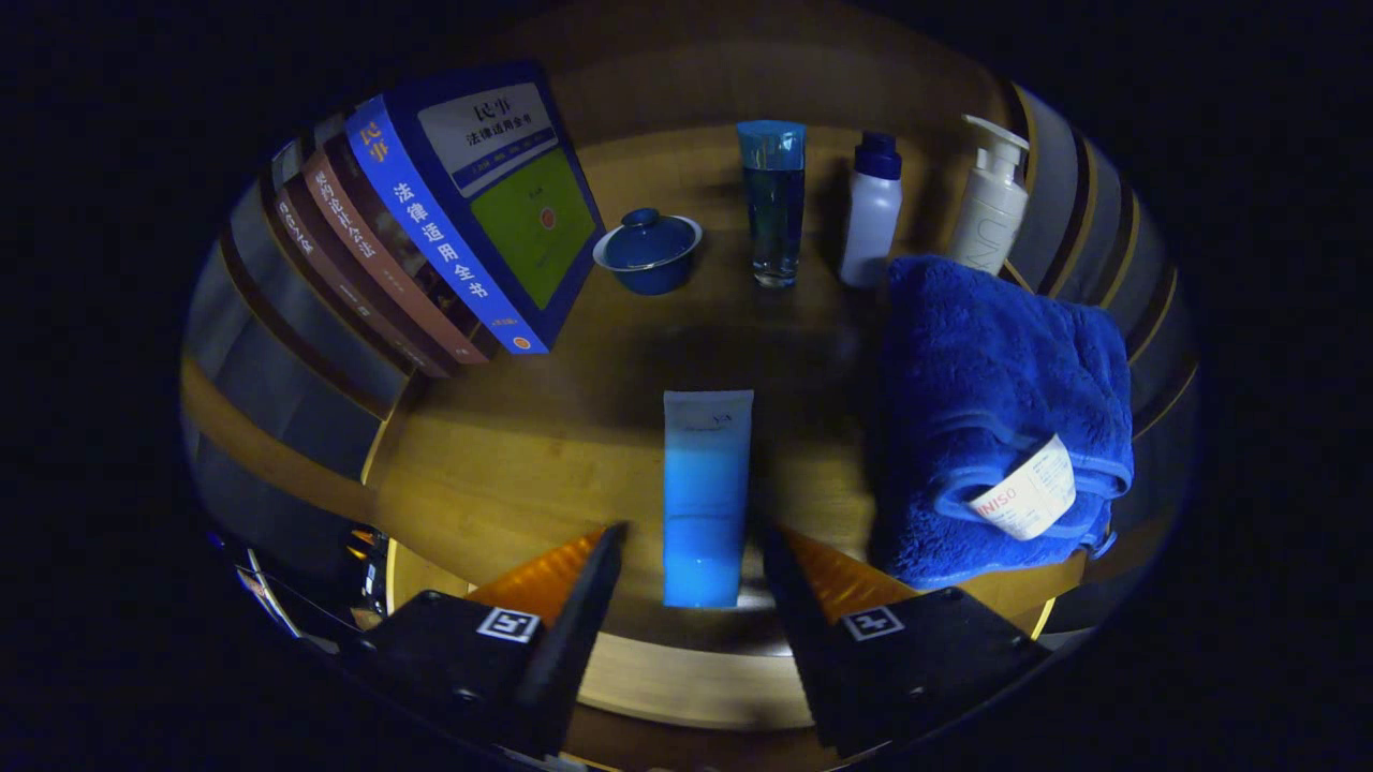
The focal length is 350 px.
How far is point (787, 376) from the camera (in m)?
0.193
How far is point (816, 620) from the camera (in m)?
0.072
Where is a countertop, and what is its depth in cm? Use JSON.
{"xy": [515, 462], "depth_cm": 18.9}
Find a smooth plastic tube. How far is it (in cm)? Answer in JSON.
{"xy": [704, 492], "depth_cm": 13.6}
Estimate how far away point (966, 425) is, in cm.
8.7
